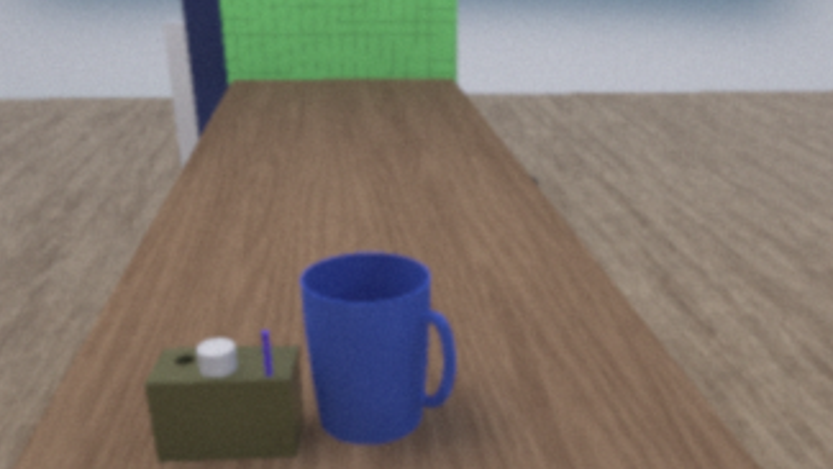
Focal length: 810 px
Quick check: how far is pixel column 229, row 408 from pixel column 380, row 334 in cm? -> roughly 12.1 cm
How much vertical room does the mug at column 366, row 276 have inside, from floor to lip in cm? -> roughly 11.4 cm
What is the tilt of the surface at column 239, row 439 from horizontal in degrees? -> roughly 90 deg
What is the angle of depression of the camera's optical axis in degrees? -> roughly 21 deg
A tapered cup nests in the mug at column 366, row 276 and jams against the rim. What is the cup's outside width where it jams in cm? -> roughly 9.2 cm
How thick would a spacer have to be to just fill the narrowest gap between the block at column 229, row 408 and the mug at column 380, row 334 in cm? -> roughly 0.7 cm
